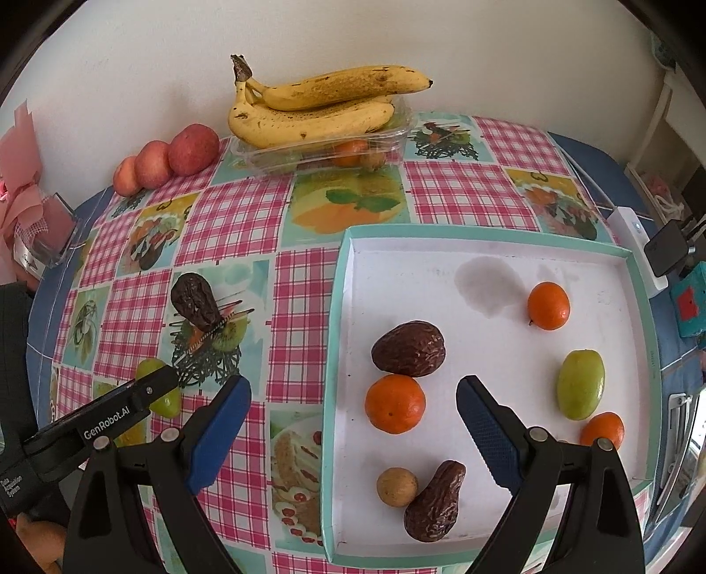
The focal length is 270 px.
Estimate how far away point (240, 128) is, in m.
0.207
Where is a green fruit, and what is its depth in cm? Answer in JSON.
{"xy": [577, 377], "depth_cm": 12.7}
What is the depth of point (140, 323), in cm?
21.9
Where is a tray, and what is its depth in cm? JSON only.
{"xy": [464, 280], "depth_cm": 19.2}
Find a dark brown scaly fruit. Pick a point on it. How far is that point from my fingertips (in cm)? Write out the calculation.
Where the fingertips would meet: pixel (353, 378), depth ≈ 12.9 cm
Dark brown scaly fruit: pixel (413, 349), depth ≈ 15.1 cm
Forward = object depth - fingertip depth = 15.1 - 12.9 = 2.2 cm
Right of the fingertips ≈ 3.4 cm
Down from the fingertips ≈ -1.0 cm
Straight-line distance = √(forward² + right² + down²) = √(2.2² + 3.4² + (-1.0)²) = 4.2 cm
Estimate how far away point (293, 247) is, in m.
0.224
